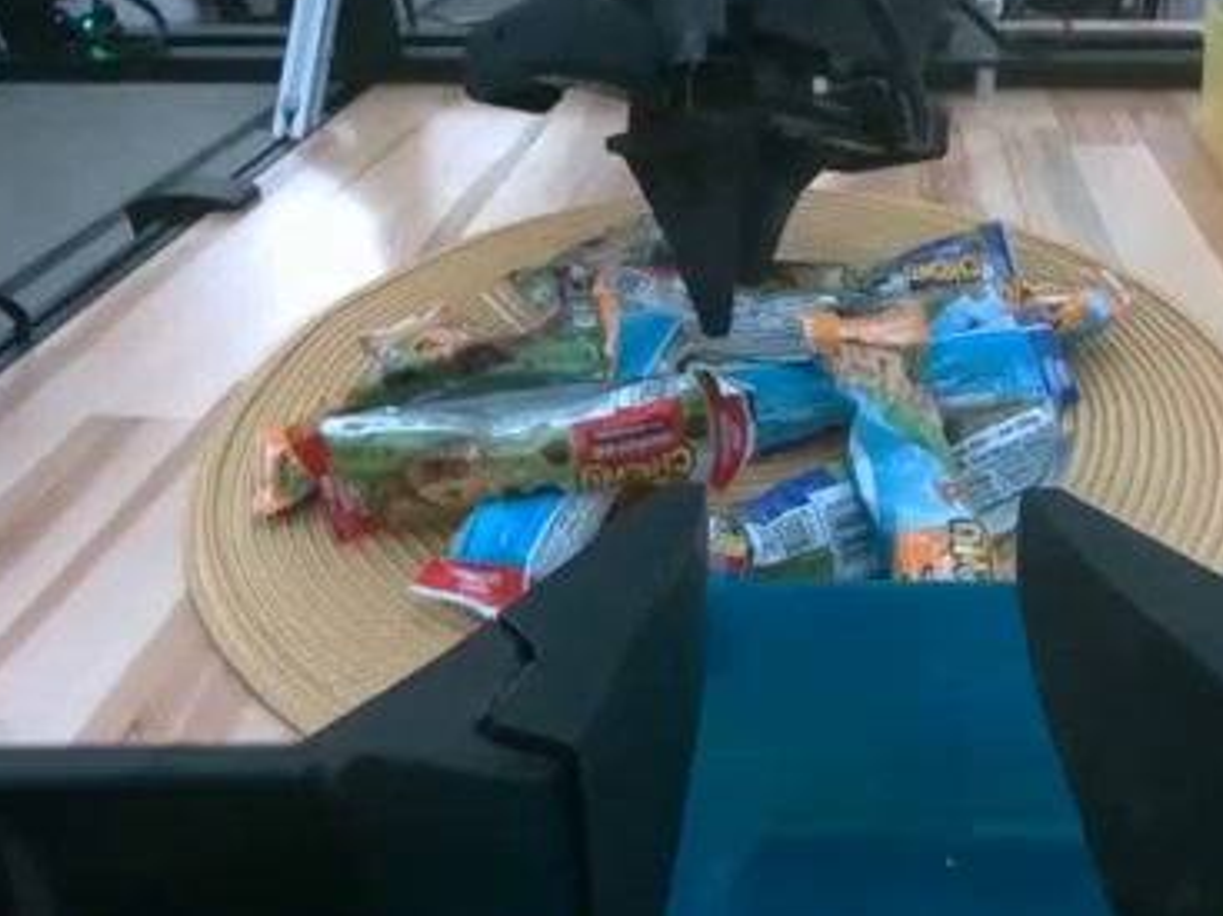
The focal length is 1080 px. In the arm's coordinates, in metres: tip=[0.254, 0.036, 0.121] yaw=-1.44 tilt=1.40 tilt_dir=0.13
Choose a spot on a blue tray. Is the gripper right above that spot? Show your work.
Blue tray: pixel (881, 817)
Spot straight below the gripper: below the picture
Gap right in the picture ~ 0.018 m
Gap up in the picture ~ 0.065 m
Picture right, in the arm's axes = (cos(yaw), sin(yaw)) = (cos(-1.44), sin(-1.44)) = (0.130, -0.991)
Picture up, in the arm's axes = (-sin(yaw), cos(yaw)) = (0.991, 0.130)
Move = gap right * picture right + gap up * picture up = 0.018 * (0.130, -0.991) + 0.065 * (0.991, 0.130) = (0.067, -0.009) m
Target = tip + move = (0.254, 0.036) + (0.067, -0.009) = (0.321, 0.027) m
Distance to move = sqrt(0.067**2 + (-0.009)**2) = 0.068 m
Lined up (within 0.02 m)? 0.068 >= 0.02, so no
